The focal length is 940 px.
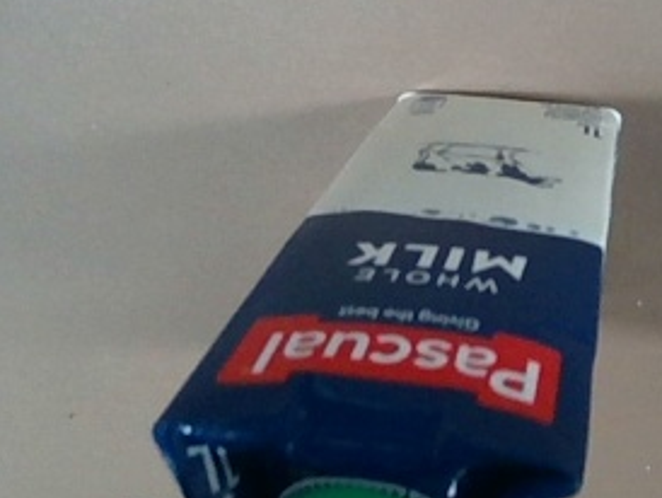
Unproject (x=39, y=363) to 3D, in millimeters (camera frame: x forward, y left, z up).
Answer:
(405, 114, -46)

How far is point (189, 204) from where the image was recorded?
0.352m

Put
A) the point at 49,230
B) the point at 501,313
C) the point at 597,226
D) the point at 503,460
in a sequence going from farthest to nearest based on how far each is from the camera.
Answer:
the point at 49,230 → the point at 597,226 → the point at 501,313 → the point at 503,460

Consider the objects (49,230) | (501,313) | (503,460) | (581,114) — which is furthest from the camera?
(49,230)

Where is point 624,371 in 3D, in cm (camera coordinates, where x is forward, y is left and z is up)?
(33.3, -10.7, -4.5)

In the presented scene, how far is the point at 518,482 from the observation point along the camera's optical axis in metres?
0.139

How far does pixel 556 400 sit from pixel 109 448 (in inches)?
11.81

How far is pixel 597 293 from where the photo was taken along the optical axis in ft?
0.599

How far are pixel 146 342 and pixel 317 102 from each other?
12.6 centimetres

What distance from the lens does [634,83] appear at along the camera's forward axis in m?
0.286

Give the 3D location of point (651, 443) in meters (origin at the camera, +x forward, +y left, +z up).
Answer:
(0.344, -0.121, -0.074)

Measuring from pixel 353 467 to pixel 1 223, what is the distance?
26.9cm

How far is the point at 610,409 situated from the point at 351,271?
193mm

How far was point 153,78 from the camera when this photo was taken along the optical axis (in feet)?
1.095

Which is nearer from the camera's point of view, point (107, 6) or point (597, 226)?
point (597, 226)

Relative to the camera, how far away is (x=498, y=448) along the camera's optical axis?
5.48 inches

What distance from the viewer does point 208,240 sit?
0.357 meters

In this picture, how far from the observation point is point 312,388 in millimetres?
154

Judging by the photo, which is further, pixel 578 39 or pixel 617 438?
pixel 617 438

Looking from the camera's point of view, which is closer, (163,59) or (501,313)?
(501,313)

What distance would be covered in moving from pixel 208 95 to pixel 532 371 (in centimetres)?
20.4

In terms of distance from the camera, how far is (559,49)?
11.37 inches

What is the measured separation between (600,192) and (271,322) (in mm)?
96
